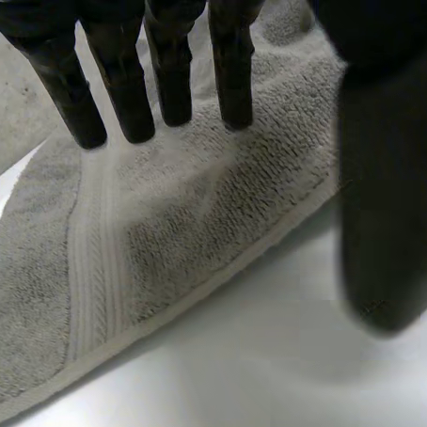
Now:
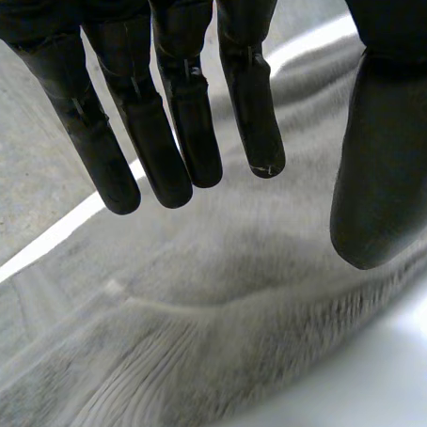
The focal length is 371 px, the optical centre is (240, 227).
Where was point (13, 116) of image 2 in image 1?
out of view
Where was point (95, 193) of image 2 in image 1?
out of view
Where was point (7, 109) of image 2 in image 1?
out of view
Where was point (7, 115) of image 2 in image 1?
out of view
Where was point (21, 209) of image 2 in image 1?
out of view
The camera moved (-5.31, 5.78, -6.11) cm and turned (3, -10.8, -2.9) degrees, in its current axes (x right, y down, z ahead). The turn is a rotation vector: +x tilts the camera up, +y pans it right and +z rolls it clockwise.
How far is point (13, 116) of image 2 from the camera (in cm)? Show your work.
In image 1: out of view, so can't triangulate
Depth ≈ 57.5 cm
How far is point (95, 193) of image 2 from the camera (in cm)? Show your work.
In image 1: out of view, so can't triangulate
Depth ≈ 65.7 cm
